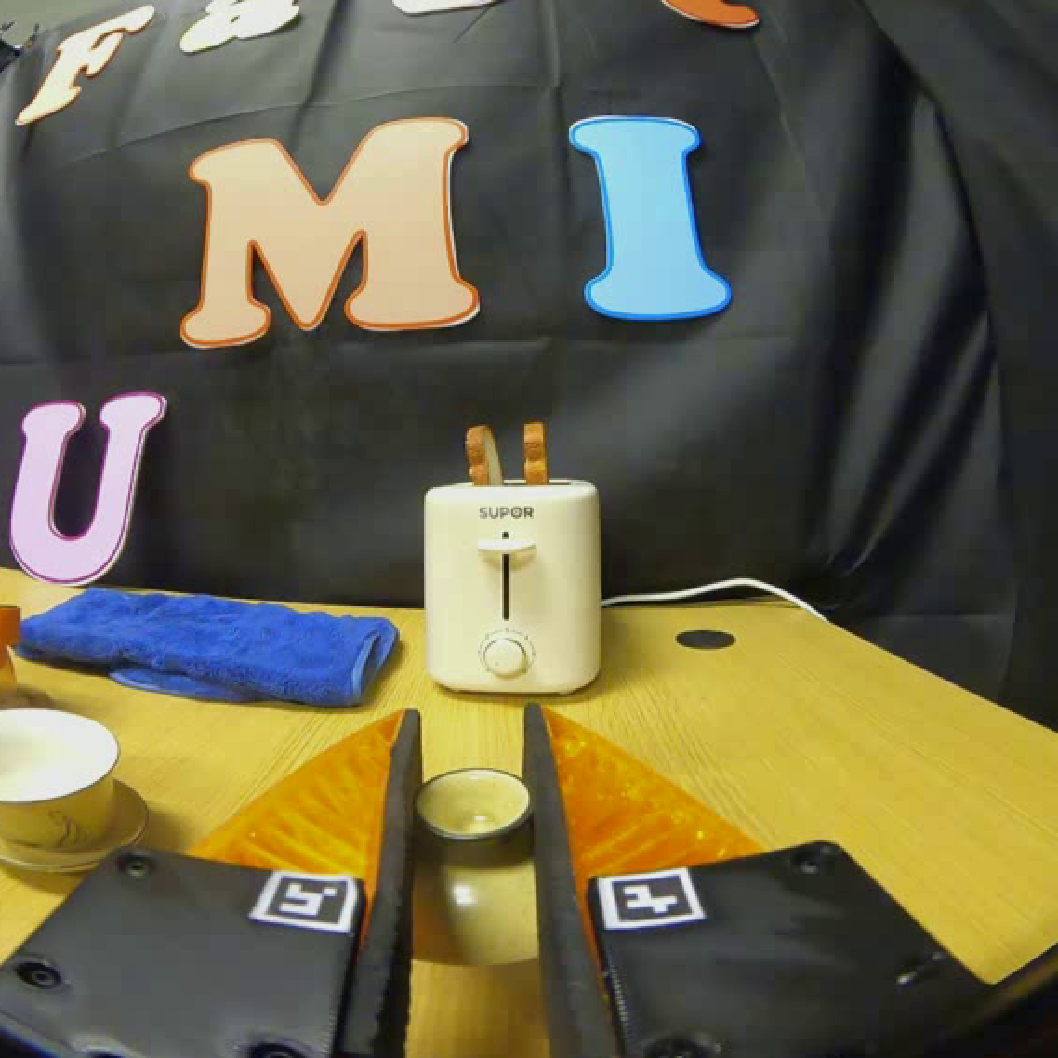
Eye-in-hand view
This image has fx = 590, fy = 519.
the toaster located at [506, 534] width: 128 millimeters
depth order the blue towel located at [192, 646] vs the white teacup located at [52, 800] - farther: the blue towel
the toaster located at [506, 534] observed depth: 402 millimeters
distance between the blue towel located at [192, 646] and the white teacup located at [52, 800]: 292 millimeters
